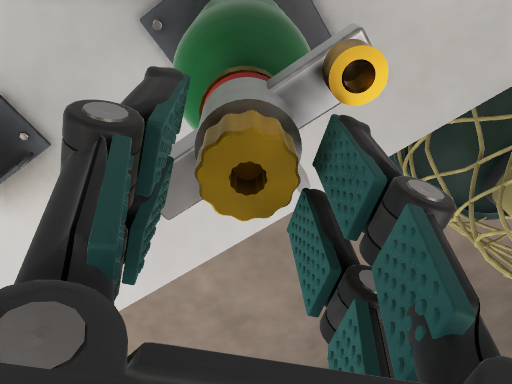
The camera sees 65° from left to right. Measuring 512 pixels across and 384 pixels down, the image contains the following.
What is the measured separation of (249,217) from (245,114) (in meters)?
0.035

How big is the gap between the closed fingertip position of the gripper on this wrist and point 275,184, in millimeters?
10

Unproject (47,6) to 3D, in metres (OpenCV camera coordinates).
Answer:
(-0.188, -0.168, 0.359)

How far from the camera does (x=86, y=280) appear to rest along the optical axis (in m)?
0.051

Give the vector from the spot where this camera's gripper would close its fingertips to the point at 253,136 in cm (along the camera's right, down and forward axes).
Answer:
(0.3, -1.4, -0.7)

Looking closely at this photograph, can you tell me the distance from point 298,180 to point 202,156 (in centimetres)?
3.2

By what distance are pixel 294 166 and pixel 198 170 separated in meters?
0.031

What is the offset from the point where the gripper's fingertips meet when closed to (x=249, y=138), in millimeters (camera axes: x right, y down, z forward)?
(2, -14, -7)

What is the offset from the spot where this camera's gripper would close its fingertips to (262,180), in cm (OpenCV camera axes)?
(0.6, -0.1, 0.8)

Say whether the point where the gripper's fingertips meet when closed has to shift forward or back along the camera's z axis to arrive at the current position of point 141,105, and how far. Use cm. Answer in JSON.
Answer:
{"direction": "back", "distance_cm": 3.6}

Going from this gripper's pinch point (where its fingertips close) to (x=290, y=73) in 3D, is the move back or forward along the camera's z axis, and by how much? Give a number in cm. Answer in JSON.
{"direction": "forward", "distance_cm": 2.3}

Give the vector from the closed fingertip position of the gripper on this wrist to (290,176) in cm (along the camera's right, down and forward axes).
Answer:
(1.5, -0.2, 0.0)

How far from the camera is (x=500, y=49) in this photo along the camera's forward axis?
394 millimetres

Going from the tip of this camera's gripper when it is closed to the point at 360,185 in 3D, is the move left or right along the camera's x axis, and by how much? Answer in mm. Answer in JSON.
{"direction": "right", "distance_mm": 31}

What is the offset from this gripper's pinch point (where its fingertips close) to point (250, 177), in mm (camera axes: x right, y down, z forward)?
(2, -2, 10)

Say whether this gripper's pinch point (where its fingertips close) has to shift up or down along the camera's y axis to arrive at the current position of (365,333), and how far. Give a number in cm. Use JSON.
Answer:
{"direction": "down", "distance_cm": 3.6}

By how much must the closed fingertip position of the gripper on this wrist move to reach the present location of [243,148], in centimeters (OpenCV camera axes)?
(0.0, -1.1, -0.5)

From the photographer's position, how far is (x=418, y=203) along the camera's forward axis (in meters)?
0.089

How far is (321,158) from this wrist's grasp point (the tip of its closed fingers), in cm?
2.8

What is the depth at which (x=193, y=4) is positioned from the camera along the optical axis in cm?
35.8
